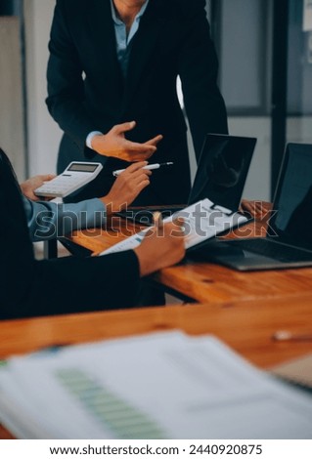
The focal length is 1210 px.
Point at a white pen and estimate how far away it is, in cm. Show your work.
Pixel: (146, 167)
Opposite edges: (112, 173), (172, 162)
Size in pixels = sqrt((172 - 112)^2 + (173 - 162)^2) = 61 px
Physical size ≈ 13.2 cm
Distance from the camera = focal length * physical size / size in pixels = 1210 * 13.2 / 61 = 261.8 cm
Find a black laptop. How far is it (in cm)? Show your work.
Pixel: (211, 176)
Opposite edges: (141, 224), (255, 143)
Size in pixels = sqrt((255 - 141)^2 + (224 - 143)^2) = 140 px
Physical size ≈ 28.9 cm
Distance from the camera = focal length * physical size / size in pixels = 1210 * 28.9 / 140 = 249.8 cm
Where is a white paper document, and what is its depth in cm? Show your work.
Pixel: (194, 226)
Opposite edges: (102, 253), (241, 214)
Size in pixels = sqrt((241 - 102)^2 + (253 - 214)^2) = 144 px
Physical size ≈ 27.0 cm
Distance from the camera = focal length * physical size / size in pixels = 1210 * 27.0 / 144 = 226.9 cm
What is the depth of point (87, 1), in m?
2.86
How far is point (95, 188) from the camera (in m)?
2.82
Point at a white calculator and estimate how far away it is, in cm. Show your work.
Pixel: (69, 180)
Opposite edges: (37, 195), (101, 164)
Size in pixels = sqrt((101 - 37)^2 + (195 - 164)^2) = 71 px
Physical size ≈ 15.8 cm
Distance from the camera = focal length * physical size / size in pixels = 1210 * 15.8 / 71 = 269.3 cm
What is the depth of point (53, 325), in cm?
165.9
